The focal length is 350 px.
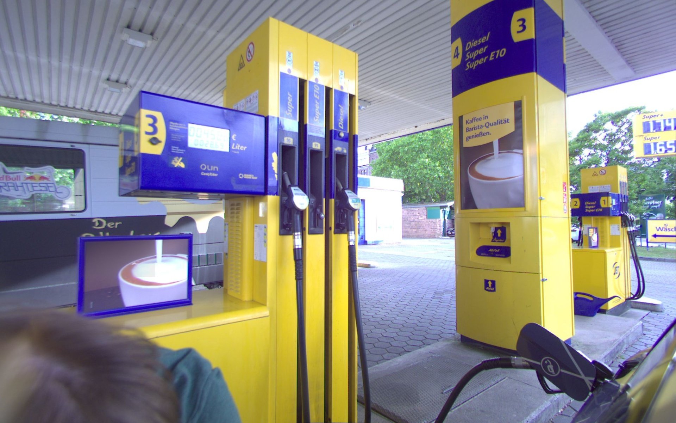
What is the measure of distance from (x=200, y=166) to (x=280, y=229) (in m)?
20.4

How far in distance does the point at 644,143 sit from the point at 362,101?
20.9m

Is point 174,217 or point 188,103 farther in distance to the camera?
point 174,217

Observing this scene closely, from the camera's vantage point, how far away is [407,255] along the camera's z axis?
53.4 ft

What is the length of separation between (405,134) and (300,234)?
30.8 feet

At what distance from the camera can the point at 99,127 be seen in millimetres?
4618

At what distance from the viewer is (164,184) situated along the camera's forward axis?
1.35 metres

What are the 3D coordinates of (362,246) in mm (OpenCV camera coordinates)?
(1818, 2333, 21536)

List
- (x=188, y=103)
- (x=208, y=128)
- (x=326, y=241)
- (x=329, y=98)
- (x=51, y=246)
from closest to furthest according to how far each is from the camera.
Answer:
(x=208, y=128) < (x=188, y=103) < (x=329, y=98) < (x=51, y=246) < (x=326, y=241)

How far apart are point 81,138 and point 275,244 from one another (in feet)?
56.9

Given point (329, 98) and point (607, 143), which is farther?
point (607, 143)

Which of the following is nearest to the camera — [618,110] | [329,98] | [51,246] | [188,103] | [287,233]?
[188,103]

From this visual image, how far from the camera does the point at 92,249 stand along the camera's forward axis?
4.40 metres

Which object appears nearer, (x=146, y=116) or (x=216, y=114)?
(x=146, y=116)

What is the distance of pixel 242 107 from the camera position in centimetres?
137

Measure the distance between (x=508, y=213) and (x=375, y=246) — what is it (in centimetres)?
1891

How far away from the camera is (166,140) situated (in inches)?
50.8

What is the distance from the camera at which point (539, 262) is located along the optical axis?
14.1 m

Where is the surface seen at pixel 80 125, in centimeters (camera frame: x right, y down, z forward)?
(-326, -101, 449)

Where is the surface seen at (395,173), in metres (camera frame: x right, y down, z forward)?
(6.56, -3.49, 37.18)

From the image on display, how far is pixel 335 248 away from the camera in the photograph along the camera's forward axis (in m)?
10.7

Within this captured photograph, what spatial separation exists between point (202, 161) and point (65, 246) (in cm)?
386

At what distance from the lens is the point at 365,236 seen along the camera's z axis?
2353 centimetres
